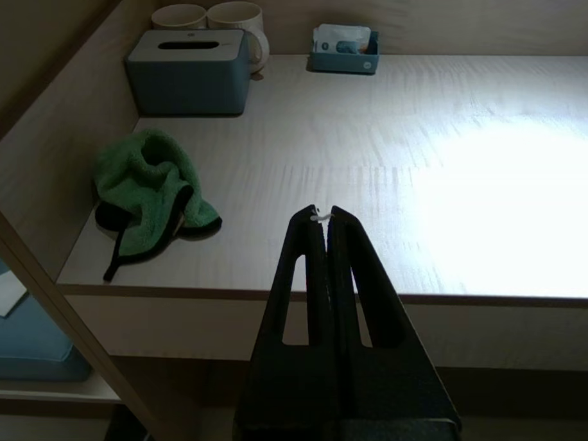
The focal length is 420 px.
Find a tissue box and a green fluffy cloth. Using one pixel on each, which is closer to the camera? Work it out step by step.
Tissue box: at (325, 61), depth ≈ 71.3 cm
Green fluffy cloth: at (154, 209), depth ≈ 45.6 cm
Compare the depths: 45.6 < 71.3
Answer: green fluffy cloth
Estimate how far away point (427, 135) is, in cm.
59.7
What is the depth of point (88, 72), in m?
0.487
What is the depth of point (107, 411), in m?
0.991
